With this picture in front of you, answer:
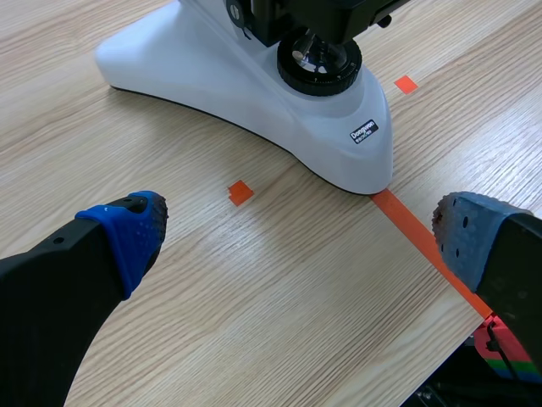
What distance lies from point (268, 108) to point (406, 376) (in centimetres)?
22.5

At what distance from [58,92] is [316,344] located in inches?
13.64

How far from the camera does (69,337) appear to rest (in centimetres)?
7.5

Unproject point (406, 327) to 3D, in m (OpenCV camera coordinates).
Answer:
(0.101, 0.090, 0.253)

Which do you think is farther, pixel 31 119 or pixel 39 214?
pixel 31 119

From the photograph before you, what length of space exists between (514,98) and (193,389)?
40.7 centimetres

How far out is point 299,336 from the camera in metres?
0.250

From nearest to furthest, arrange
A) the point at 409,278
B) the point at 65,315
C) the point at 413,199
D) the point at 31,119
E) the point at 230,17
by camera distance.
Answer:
the point at 65,315
the point at 230,17
the point at 409,278
the point at 413,199
the point at 31,119

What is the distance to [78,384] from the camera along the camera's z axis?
23.5 centimetres

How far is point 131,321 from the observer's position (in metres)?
0.252

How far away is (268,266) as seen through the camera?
27.0cm

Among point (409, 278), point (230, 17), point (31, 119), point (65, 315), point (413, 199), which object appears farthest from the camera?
point (31, 119)

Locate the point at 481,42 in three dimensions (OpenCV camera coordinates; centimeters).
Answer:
(23.6, -19.0, 37.5)

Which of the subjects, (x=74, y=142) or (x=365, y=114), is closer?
(x=365, y=114)

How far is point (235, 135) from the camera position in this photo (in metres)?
0.320

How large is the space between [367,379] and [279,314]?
0.258 feet

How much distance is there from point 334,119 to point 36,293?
0.225 meters

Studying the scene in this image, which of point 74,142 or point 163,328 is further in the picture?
point 74,142

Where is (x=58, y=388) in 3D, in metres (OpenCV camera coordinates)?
(-0.047, 0.039, 0.072)

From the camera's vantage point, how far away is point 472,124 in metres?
0.330

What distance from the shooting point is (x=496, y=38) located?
0.378m

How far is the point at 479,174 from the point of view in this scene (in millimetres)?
308

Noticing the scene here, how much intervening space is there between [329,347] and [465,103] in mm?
279
